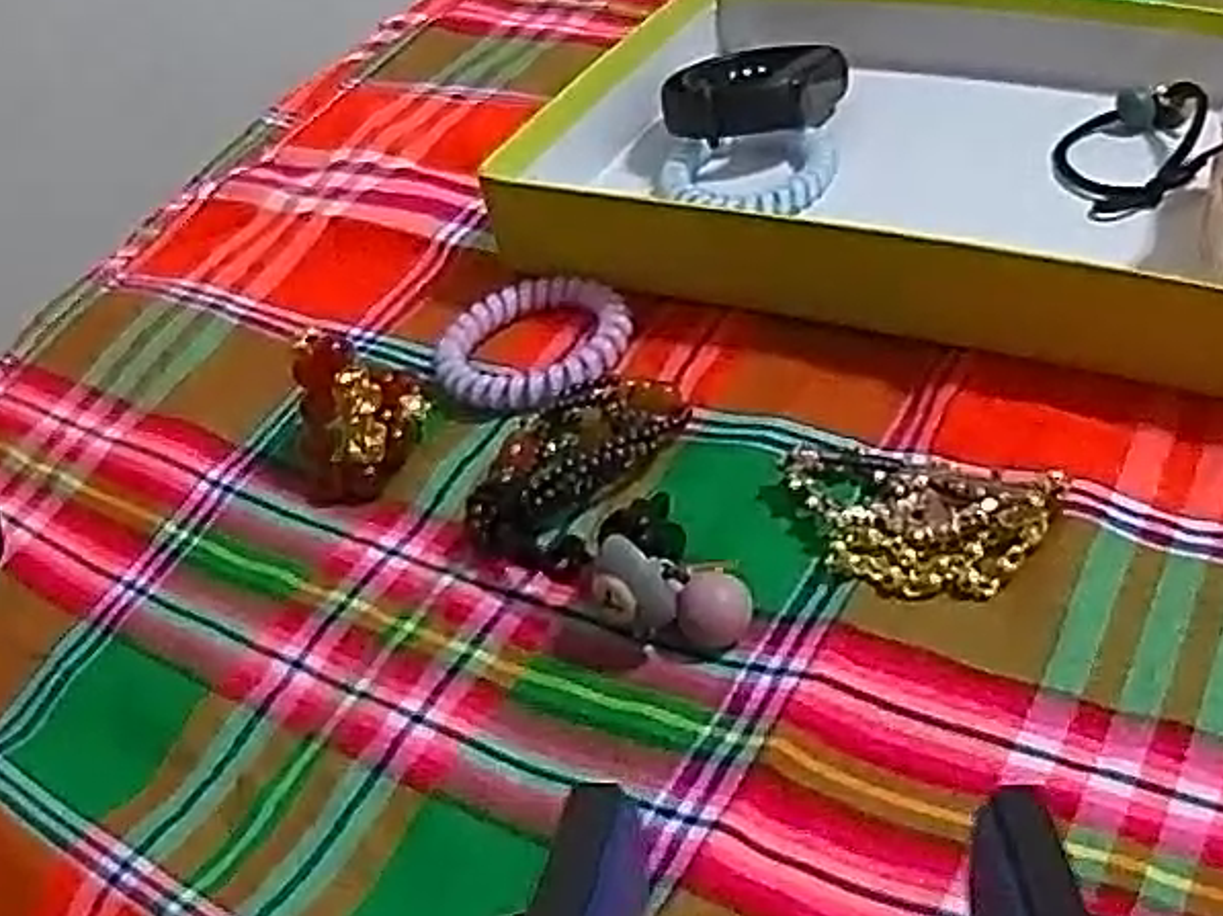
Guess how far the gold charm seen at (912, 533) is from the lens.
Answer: 26.3 centimeters
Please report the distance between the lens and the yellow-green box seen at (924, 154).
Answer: 37.3 centimeters
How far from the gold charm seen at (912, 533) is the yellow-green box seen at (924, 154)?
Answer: 15.9 centimeters
